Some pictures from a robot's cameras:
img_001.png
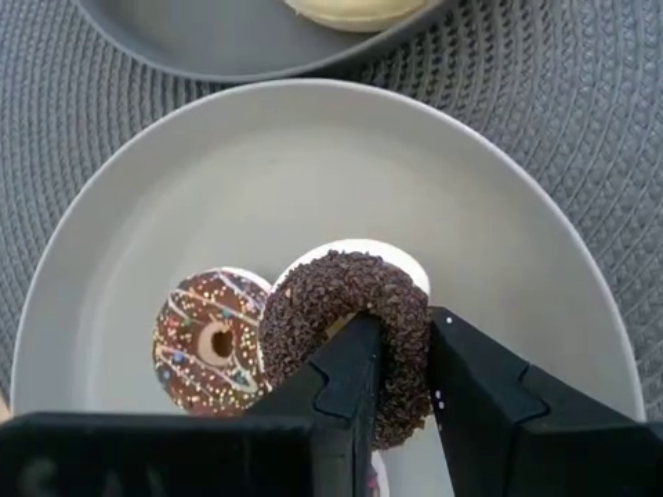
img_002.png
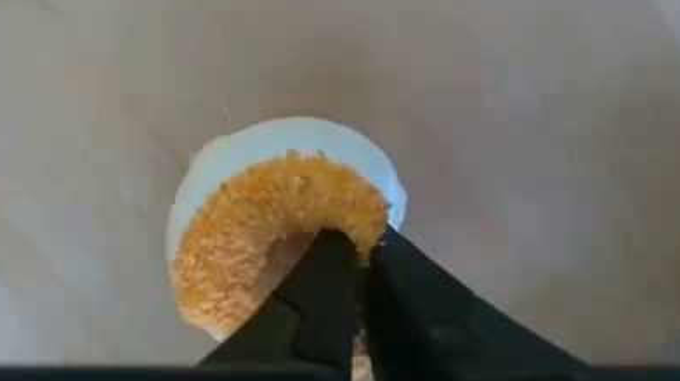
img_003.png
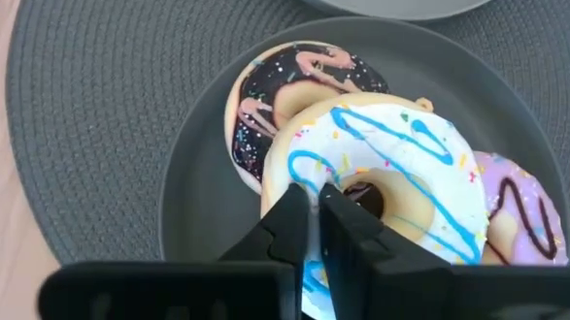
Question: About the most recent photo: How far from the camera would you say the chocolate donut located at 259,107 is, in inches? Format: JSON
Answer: {"answer_in": 5.5}

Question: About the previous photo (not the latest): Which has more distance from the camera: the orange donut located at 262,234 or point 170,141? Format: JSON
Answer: {"answer": "point 170,141"}

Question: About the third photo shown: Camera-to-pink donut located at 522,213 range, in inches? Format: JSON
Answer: {"answer_in": 5.6}

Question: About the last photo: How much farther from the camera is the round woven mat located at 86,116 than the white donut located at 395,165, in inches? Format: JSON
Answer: {"answer_in": 2.3}

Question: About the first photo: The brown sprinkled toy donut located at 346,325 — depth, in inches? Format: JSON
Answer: {"answer_in": 3.8}

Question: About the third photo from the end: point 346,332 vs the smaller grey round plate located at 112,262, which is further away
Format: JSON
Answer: {"answer": "smaller grey round plate located at 112,262"}

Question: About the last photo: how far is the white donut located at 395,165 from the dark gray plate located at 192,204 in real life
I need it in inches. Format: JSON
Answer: {"answer_in": 3.8}

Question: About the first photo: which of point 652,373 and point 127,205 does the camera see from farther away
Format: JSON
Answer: {"answer": "point 127,205"}

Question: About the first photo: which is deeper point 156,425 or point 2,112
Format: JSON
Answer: {"answer": "point 2,112"}

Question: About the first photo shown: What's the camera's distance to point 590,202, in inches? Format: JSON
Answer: {"answer_in": 4.9}

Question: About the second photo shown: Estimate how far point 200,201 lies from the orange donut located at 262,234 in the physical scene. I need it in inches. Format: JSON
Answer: {"answer_in": 0.5}

